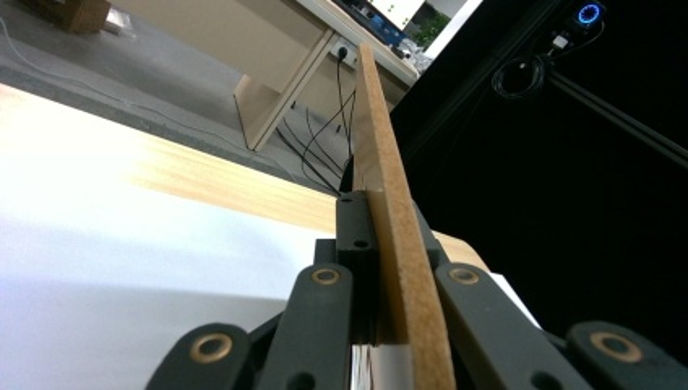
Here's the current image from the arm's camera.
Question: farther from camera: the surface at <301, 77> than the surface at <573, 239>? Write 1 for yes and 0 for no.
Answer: 1

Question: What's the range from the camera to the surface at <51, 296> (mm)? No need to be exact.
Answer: 140 millimeters.

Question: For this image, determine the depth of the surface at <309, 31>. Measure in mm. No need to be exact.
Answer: 1392 millimeters.

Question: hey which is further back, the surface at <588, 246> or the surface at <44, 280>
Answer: The surface at <588, 246>.

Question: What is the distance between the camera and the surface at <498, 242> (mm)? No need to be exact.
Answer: 1331 millimeters.

